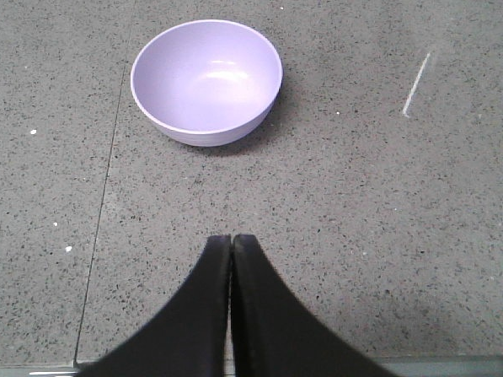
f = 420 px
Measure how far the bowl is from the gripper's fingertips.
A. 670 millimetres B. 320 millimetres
B
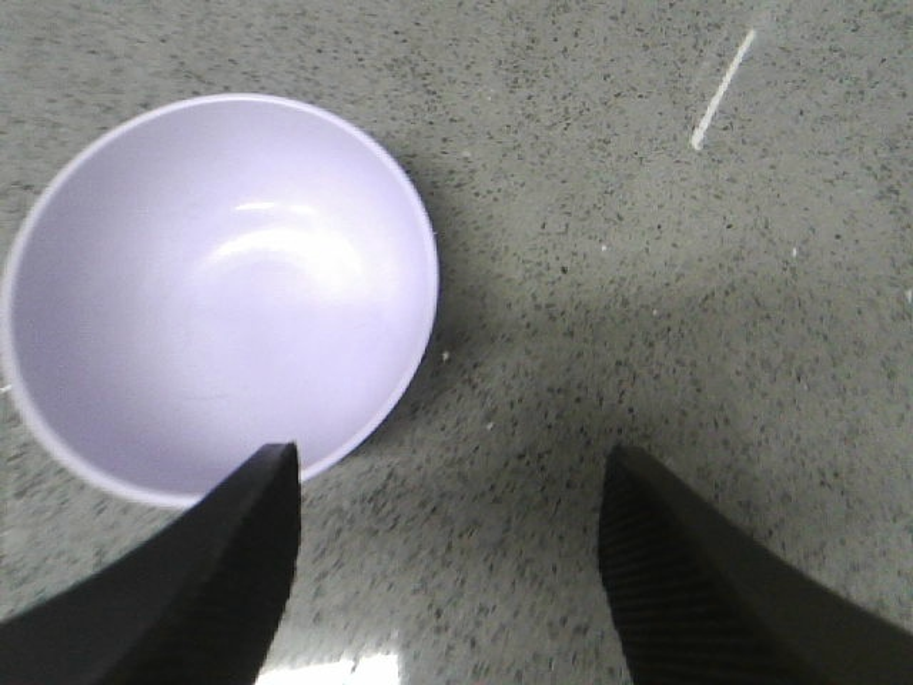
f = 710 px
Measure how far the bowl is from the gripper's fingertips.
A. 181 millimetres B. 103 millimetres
A
